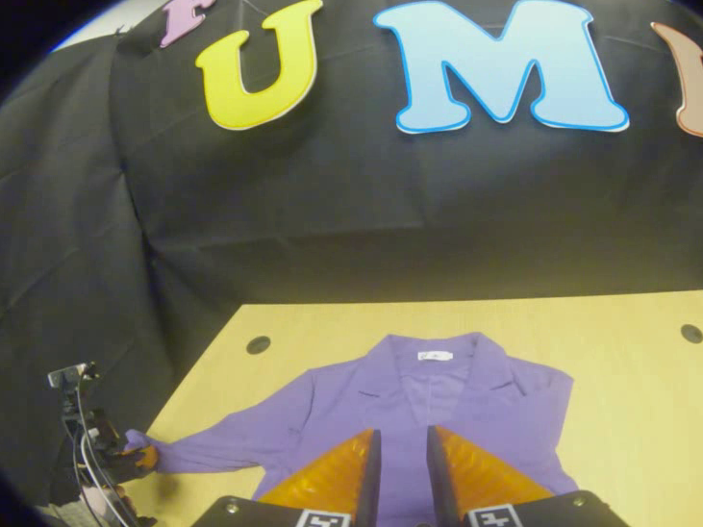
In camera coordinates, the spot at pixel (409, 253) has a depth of 58.1 cm.
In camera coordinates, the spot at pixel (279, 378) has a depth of 50.7 cm.
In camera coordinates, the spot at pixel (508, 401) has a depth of 33.4 cm.
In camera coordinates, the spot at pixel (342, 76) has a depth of 45.3 cm.
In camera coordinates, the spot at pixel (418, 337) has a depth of 53.4 cm.
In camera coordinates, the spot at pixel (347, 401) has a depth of 42.1 cm.
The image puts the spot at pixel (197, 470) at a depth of 32.7 cm.
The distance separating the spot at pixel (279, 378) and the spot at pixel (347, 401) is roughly 15.0 cm.
